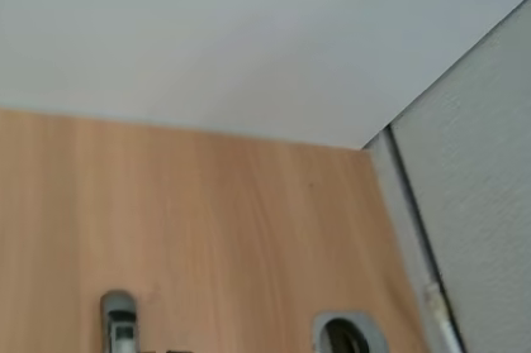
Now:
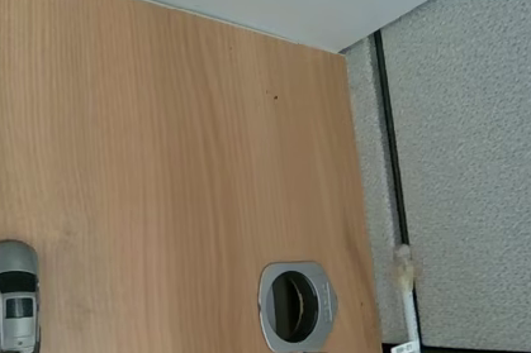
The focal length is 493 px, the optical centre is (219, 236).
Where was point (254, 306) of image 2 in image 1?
[308, 346]
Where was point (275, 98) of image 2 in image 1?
[311, 186]
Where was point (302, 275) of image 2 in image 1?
[350, 322]
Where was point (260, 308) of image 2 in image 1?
[314, 347]
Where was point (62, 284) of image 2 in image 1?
[154, 322]
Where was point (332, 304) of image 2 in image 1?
[383, 347]
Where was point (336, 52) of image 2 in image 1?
[360, 149]
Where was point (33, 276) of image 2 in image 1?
[134, 314]
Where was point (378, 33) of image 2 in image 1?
[389, 127]
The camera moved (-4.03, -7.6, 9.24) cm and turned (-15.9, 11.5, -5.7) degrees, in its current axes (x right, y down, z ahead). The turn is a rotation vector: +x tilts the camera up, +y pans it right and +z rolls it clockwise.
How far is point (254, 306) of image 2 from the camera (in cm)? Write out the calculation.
In image 1: (308, 346)
Lens distortion: small
Corrected for the turn = (308, 346) rotated by (15.9, -11.5, 5.7) degrees = (203, 210)
Disparity in y = 210 - 306 = -96 px
Pixels from centre = 210 - 236 = -26 px
Depth = (focal length · move down - pixels from centre · move ahead) / disparity = (493 · (-7.6) - (-26) · 9.24) / (-96) = (-3746.8 - (-240.24)) / (-96) = -3506.56 / (-96) = 36.5 cm
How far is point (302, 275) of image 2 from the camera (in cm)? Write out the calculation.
In image 1: (350, 322)
Lens distortion: small
Corrected for the turn = (350, 322) rotated by (15.9, -11.5, 5.7) degrees = (245, 191)
Disparity in y = 191 - 275 = -84 px
Pixels from centre = 191 - 236 = -45 px
Depth = (focal length · move down - pixels from centre · move ahead) / disparity = (493 · (-7.6) - (-45) · 9.24) / (-84) = (-3746.8 - (-415.8)) / (-84) = -3331 / (-84) = 39.7 cm
